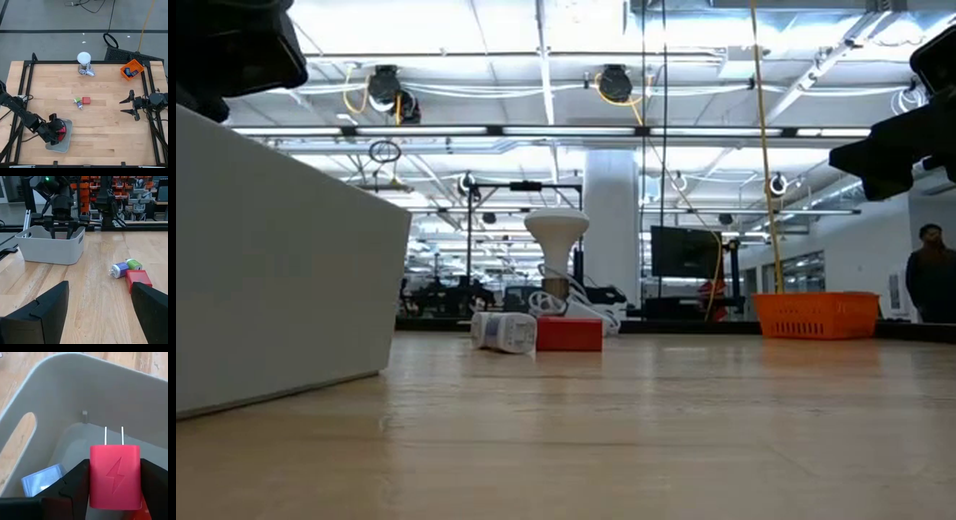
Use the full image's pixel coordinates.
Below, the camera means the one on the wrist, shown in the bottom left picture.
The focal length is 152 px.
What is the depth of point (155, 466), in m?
0.09
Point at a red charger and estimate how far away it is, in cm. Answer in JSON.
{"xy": [114, 475], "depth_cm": 9.1}
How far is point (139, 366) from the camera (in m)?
0.20
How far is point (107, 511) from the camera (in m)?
0.14
